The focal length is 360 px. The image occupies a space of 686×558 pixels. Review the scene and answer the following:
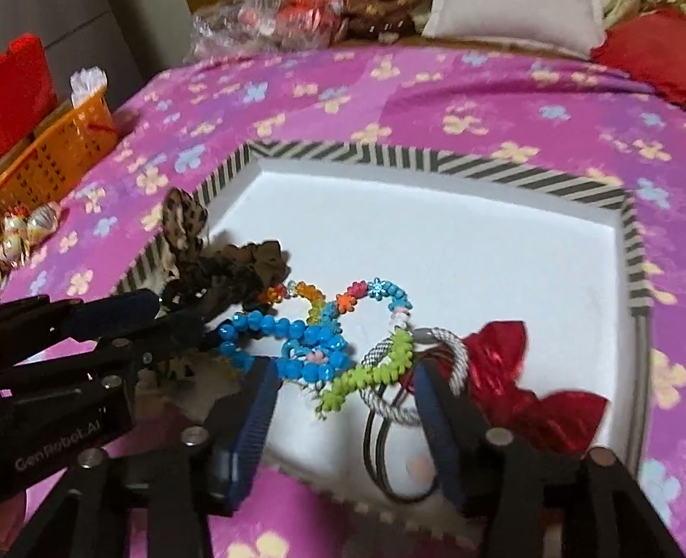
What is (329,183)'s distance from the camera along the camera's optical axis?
0.991 feet

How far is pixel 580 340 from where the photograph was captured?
17.2cm

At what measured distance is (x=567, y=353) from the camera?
16.9 centimetres

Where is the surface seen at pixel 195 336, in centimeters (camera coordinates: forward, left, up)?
(16.1, 7.1, -2.8)

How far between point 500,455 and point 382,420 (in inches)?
4.31

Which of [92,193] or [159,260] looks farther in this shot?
[92,193]

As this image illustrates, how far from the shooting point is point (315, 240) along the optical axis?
264mm

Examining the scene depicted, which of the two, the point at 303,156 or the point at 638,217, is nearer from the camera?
the point at 638,217

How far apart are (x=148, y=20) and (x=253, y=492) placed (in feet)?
6.229

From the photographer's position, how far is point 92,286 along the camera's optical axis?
301mm

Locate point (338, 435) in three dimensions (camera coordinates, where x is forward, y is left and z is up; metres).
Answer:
(0.173, 0.002, -0.080)

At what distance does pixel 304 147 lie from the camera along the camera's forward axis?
0.294 m

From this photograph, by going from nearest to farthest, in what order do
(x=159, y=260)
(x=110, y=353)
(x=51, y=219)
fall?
(x=110, y=353) < (x=159, y=260) < (x=51, y=219)

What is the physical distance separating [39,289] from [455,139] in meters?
0.504

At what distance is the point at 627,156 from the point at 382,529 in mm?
375

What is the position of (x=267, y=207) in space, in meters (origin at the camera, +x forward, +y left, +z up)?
(0.301, 0.065, 0.061)

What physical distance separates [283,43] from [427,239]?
0.761m

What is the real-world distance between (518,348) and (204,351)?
18.1 centimetres

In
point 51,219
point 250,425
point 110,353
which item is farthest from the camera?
point 51,219

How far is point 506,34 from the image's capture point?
563mm

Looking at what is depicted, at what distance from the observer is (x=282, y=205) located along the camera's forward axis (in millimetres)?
298

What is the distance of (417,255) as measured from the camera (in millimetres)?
234

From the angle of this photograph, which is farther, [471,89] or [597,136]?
[471,89]
